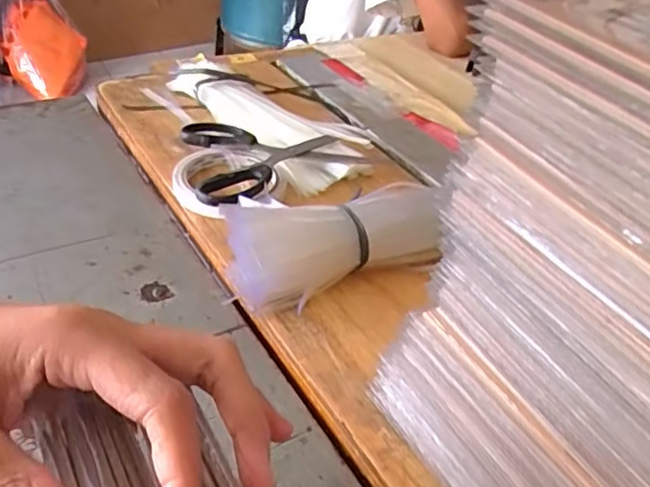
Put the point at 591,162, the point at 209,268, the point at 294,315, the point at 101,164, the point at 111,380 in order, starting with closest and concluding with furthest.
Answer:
the point at 111,380 → the point at 591,162 → the point at 294,315 → the point at 209,268 → the point at 101,164

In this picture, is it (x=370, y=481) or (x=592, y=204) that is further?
(x=370, y=481)

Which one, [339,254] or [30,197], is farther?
[30,197]

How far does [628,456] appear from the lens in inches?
8.79

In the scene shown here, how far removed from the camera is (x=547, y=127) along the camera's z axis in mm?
212

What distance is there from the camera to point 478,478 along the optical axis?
295mm

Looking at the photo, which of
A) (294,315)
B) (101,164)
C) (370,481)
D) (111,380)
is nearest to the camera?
(111,380)

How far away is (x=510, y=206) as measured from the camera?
232 mm

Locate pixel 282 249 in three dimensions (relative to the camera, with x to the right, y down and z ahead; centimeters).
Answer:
(-2.9, 0.4, 40.0)

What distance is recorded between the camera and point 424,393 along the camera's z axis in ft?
1.030

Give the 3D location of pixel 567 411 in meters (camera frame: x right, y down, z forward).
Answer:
(0.100, 0.069, 0.247)

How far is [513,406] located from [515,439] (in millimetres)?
15

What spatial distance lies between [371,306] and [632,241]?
24.8 centimetres

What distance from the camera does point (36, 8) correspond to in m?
2.232

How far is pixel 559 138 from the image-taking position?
0.208 metres

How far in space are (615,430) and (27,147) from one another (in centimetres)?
53.8

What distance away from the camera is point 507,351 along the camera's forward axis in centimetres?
27.1

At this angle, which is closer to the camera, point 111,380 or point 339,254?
point 111,380

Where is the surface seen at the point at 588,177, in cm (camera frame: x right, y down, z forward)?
(8.9, -2.2, 20.1)

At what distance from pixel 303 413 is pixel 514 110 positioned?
220 mm

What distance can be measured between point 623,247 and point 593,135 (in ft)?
0.126

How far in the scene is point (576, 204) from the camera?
0.681 feet

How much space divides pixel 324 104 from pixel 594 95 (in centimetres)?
50.9
